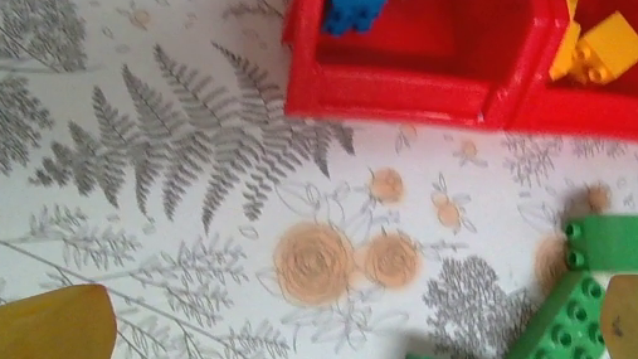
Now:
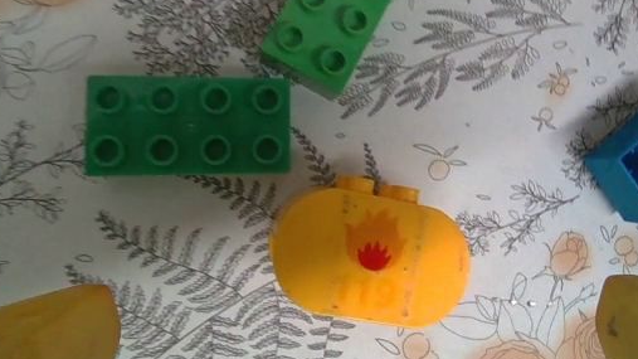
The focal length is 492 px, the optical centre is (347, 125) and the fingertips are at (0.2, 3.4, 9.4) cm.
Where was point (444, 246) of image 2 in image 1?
out of view
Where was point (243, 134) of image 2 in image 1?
out of view
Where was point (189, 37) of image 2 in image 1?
[464, 331]
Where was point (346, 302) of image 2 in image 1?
out of view
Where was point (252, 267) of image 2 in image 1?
out of view
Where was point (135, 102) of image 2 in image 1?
out of view
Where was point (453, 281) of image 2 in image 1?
out of view
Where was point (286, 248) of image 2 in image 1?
out of view
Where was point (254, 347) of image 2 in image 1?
out of view
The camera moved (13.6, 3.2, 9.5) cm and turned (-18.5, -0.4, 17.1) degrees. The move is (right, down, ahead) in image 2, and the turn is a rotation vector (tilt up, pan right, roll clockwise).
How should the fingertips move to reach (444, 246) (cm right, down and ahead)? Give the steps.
Same point in image 1: out of view, so can't triangulate
Depth by eye ≈ 15.6 cm
Right of the camera = (x - centre x) × depth / focal length = (444 - 347) × 15.6 / 492 = 3.1 cm
Down from the camera = (y - centre y) × depth / focal length = (246 - 125) × 15.6 / 492 = 3.8 cm
From the fingertips = (right, down, depth) - fingertips = (3.1, 3.8, 15.6) - (0.2, 3.4, 9.4) = (2.9, 0.4, 6.2) cm
Would closing now pinch that exact spot? no
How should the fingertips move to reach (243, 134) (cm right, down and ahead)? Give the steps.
Same point in image 1: out of view, so can't triangulate
Depth by eye ≈ 15.9 cm
Right of the camera = (x - centre x) × depth / focal length = (243 - 347) × 15.9 / 492 = -3.4 cm
Down from the camera = (y - centre y) × depth / focal length = (134 - 125) × 15.9 / 492 = 0.3 cm
From the fingertips = (right, down, depth) - fingertips = (-3.4, 0.3, 15.9) - (0.2, 3.4, 9.4) = (-3.6, -3.1, 6.5) cm
Would closing now pinch that exact spot? no
